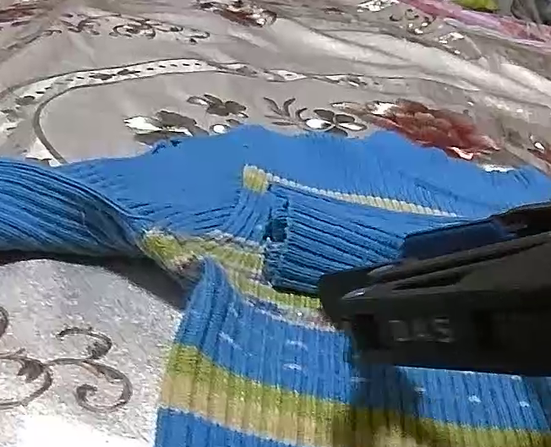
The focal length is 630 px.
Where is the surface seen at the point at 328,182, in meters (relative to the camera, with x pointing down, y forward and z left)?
(-0.022, 0.338, -0.028)

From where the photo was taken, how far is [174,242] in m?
0.23

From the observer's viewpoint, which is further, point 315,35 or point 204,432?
point 315,35

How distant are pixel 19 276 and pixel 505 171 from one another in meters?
0.32

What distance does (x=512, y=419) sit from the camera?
0.20 m

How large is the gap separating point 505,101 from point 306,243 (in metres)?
0.42

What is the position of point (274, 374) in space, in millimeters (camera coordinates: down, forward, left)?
(48, 198, 0)

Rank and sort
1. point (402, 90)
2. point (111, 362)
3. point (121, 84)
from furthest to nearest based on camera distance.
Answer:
point (402, 90), point (121, 84), point (111, 362)

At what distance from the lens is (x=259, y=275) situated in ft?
0.81

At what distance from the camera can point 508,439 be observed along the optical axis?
0.20 m

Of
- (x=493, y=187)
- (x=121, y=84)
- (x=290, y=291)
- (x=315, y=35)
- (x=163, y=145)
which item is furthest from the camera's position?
(x=315, y=35)

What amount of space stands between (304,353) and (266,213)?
0.10 m

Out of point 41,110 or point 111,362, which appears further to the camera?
point 41,110

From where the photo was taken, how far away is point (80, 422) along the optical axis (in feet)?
0.57

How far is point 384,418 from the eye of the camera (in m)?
0.20

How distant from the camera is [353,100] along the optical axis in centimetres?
49.8

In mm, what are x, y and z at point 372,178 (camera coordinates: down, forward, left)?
(-26, 355, -54)

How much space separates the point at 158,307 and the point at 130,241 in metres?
0.03

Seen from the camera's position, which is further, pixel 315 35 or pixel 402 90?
pixel 315 35

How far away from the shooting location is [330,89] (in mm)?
513

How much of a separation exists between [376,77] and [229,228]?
1.131 feet

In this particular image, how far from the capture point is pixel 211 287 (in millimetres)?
208

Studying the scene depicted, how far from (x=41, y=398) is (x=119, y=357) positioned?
0.03 m
